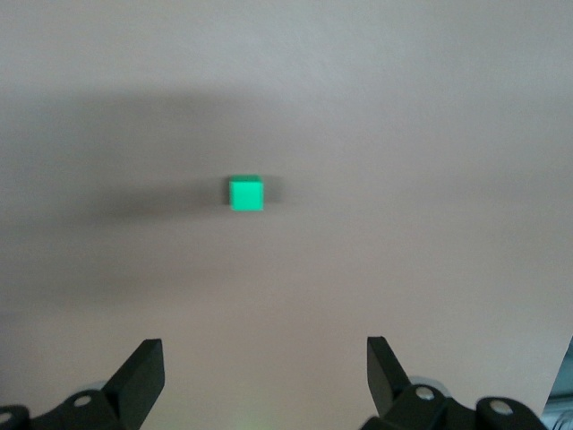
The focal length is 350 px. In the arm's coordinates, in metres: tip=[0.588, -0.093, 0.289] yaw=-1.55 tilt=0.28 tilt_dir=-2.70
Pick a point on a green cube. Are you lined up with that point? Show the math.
Green cube: pixel (247, 190)
Where the gripper would land: (250, 185)
Gap right in the picture ~ -0.004 m
Gap up in the picture ~ -0.005 m
Picture right, in the arm's axes = (cos(yaw), sin(yaw)) = (cos(-1.55), sin(-1.55)) = (0.021, -1.000)
Picture up, in the arm's axes = (-sin(yaw), cos(yaw)) = (1.000, 0.021)
Move = gap right * picture right + gap up * picture up = -0.004 * (0.021, -1.000) + (-0.005) * (1.000, 0.021) = (-0.005, 0.004) m
New position = tip + move = (0.588, -0.093) + (-0.005, 0.004) = (0.583, -0.089) m
Distance to move = sqrt((-0.005)**2 + 0.004**2) = 0.006 m
Lined up (within 0.02 m)? 0.006 < 0.02, so yes
